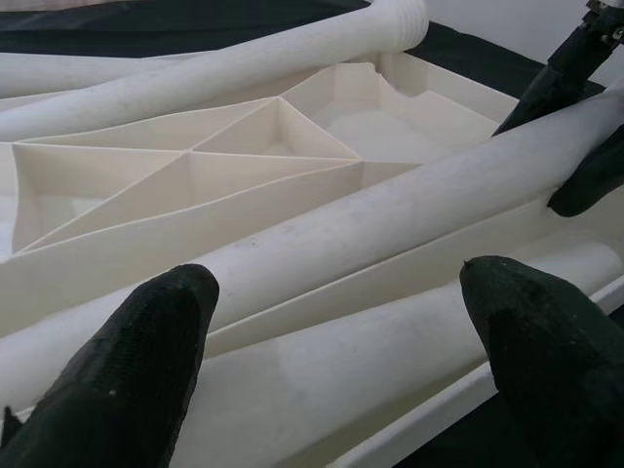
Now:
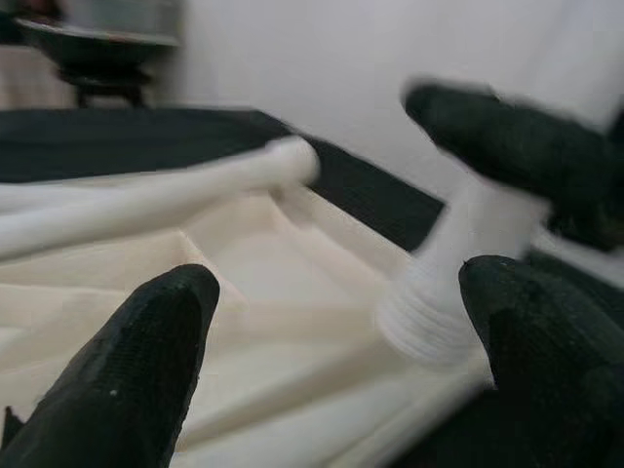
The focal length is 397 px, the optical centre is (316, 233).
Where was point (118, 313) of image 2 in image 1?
on the gripper
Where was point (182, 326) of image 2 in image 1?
on the gripper
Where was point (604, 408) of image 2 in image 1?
on the gripper
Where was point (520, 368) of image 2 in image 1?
on the gripper
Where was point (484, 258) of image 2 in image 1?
on the gripper
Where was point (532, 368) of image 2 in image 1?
on the gripper
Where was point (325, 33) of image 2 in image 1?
out of view
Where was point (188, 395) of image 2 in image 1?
on the gripper
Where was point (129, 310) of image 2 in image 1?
on the gripper
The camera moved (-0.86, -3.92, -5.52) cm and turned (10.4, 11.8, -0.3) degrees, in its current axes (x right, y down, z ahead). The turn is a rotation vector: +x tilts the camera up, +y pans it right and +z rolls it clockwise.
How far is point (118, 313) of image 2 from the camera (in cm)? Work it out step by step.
In image 1: it moves with the camera, so can't triangulate
Depth ≈ 7.4 cm
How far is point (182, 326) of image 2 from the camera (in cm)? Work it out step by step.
In image 1: it moves with the camera, so can't triangulate
Depth ≈ 7.8 cm
